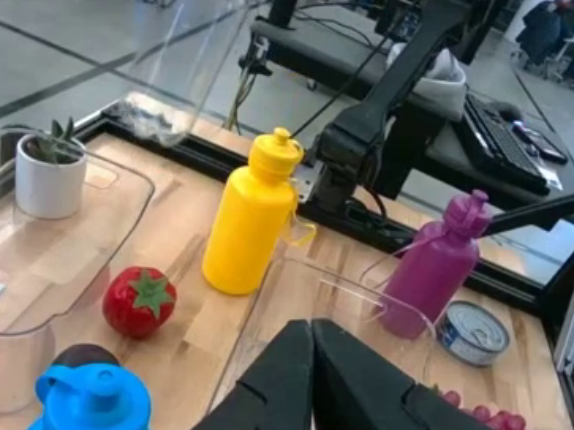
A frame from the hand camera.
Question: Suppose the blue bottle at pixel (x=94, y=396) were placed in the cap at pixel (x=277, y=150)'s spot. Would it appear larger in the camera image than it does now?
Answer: no

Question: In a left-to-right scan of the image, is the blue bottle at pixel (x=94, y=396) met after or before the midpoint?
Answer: before

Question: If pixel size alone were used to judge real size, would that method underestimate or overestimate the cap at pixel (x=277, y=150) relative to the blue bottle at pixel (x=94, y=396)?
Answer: underestimate

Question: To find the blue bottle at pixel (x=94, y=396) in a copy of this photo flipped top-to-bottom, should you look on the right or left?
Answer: left

